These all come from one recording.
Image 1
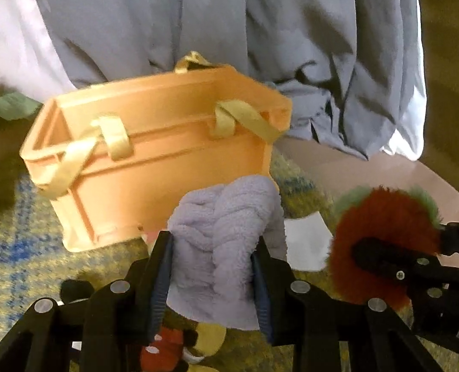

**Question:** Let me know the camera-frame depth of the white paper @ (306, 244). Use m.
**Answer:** 0.289 meters.

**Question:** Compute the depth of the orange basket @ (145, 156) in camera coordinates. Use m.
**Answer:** 0.232 meters.

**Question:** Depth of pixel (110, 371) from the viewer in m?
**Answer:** 0.045 meters.

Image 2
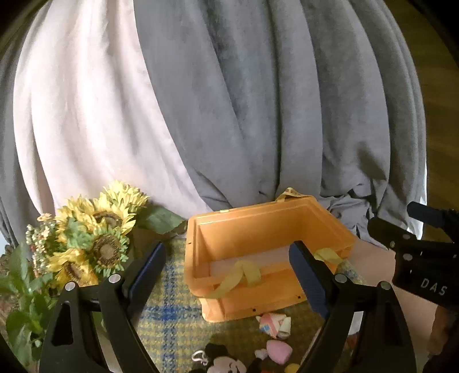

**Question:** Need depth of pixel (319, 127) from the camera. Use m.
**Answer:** 0.323 meters.

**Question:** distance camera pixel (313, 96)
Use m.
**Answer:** 0.284 meters.

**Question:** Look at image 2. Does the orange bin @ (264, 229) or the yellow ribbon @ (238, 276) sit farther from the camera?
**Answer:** The orange bin.

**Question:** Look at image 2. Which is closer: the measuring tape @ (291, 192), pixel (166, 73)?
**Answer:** Pixel (166, 73).

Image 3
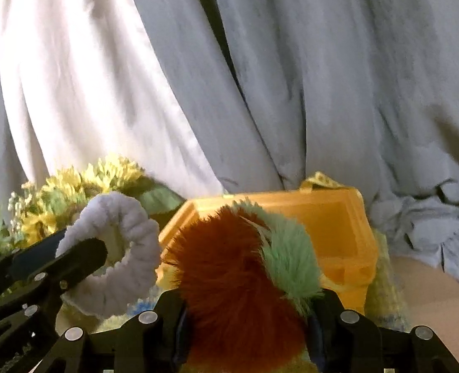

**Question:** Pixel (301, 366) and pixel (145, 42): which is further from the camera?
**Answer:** Pixel (145, 42).

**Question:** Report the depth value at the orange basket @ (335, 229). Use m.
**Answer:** 0.410 meters.

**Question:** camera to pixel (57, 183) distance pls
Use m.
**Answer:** 0.370 meters.

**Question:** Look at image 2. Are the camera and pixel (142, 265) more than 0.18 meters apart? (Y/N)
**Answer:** N.

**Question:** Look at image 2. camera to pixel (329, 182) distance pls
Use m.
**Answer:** 0.457 meters.

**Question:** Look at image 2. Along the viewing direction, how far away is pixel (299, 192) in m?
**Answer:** 0.400 meters.

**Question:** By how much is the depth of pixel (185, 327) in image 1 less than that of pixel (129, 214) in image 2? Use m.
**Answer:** 0.040 meters.

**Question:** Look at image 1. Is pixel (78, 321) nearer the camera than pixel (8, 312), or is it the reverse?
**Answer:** Pixel (78, 321).

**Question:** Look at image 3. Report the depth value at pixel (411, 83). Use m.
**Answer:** 0.279 meters.

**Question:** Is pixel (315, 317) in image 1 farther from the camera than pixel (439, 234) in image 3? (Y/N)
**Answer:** N.

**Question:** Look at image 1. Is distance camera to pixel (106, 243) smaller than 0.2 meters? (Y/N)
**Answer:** N.

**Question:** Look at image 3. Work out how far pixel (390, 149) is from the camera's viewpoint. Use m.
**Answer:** 0.397 meters.

